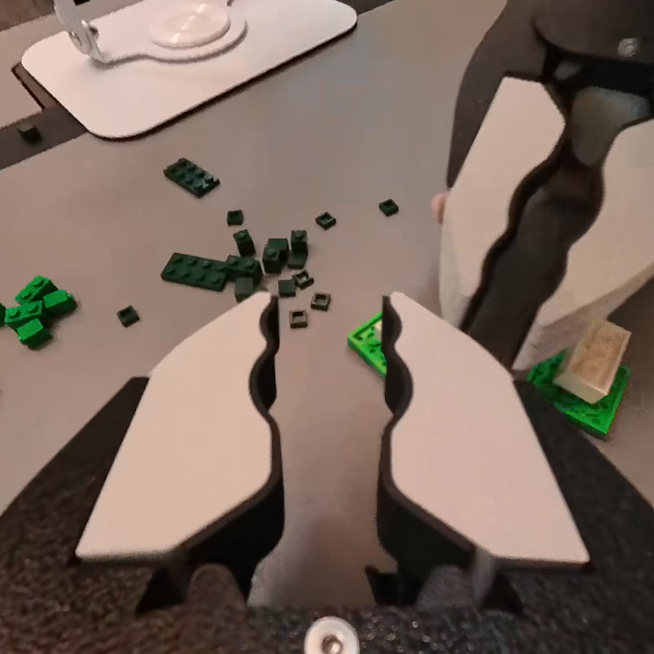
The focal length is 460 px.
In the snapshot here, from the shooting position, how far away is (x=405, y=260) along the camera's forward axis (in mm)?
225

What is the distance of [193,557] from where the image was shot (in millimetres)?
63

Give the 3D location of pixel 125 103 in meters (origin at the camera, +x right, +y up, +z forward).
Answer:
(-0.136, 0.150, 0.309)

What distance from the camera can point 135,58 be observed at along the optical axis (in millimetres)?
340

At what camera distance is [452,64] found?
1.057 feet

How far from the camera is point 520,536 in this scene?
65 millimetres

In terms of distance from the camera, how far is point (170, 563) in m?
0.06

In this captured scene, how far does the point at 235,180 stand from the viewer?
265 mm

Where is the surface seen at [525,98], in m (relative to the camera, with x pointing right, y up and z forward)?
(0.067, 0.077, 0.155)

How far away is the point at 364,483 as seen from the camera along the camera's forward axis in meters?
0.17

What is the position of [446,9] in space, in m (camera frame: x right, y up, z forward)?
(0.095, 0.253, 0.366)

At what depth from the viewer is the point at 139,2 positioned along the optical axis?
1.322 ft
